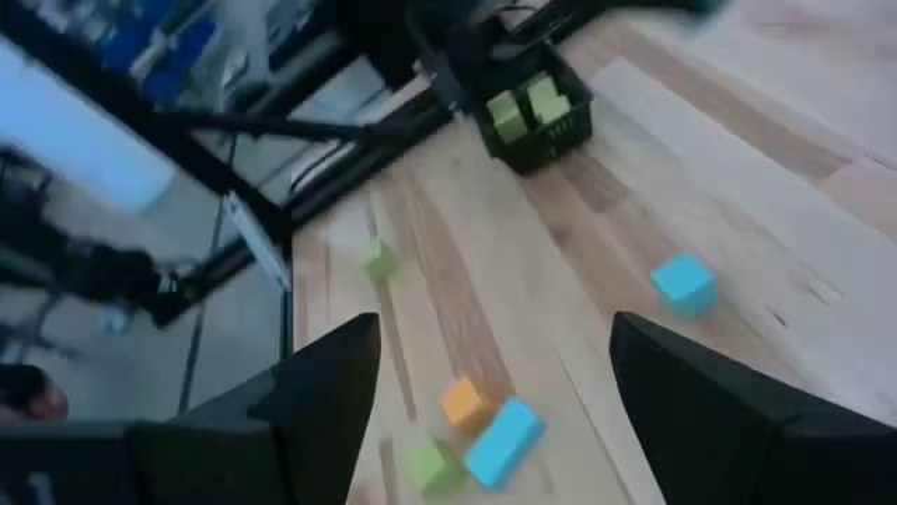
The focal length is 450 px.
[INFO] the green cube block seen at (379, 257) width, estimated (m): 0.04
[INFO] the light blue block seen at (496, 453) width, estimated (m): 0.03
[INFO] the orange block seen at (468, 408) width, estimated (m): 0.04
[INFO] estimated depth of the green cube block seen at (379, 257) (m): 0.50
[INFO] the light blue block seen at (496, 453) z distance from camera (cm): 32
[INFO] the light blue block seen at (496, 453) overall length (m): 0.06
